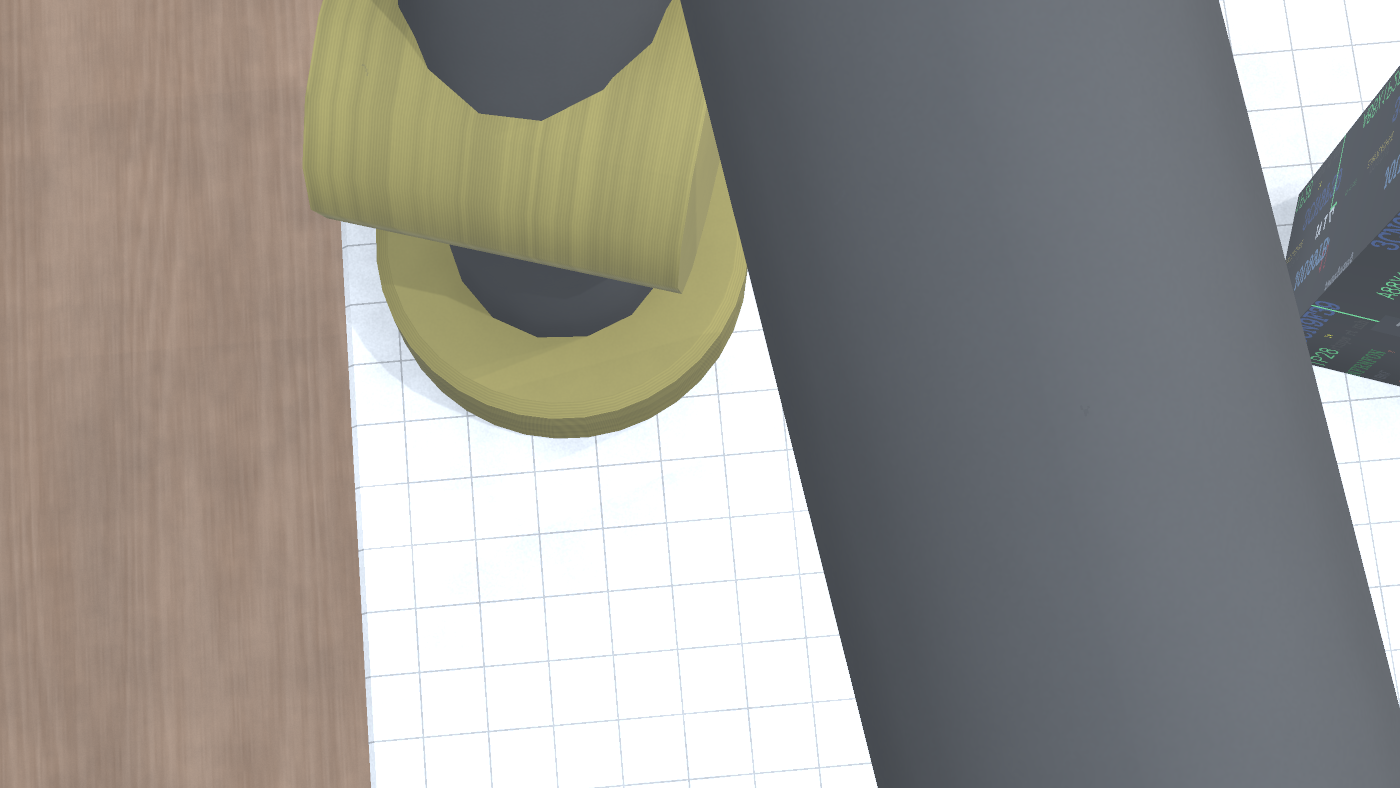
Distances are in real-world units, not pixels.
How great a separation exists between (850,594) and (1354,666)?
62 mm

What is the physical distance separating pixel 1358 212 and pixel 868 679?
1.293 ft

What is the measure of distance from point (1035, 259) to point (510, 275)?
1.243ft

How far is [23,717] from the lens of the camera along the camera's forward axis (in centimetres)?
157.9

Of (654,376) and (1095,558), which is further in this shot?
(654,376)

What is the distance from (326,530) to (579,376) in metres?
0.961

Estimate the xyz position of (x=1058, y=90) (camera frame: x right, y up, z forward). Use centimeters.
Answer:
(4.2, 3.6, 26.4)

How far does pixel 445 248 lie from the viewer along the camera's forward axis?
2.277ft

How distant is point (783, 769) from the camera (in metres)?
0.690

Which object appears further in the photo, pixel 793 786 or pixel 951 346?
pixel 793 786

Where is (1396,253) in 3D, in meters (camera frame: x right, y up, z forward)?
(0.189, 0.038, 0.613)

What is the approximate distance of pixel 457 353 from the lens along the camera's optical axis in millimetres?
686

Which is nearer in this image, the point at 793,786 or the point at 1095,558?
the point at 1095,558

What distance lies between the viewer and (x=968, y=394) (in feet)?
0.873

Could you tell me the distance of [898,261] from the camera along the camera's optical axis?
0.880ft

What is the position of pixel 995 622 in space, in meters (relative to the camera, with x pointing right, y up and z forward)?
(0.035, -0.027, 0.267)

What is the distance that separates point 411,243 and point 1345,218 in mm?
278

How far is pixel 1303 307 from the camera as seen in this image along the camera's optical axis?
0.680 m

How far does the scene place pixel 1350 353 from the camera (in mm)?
701

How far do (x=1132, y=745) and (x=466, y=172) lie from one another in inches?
12.54

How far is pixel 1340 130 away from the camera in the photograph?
74.1 centimetres
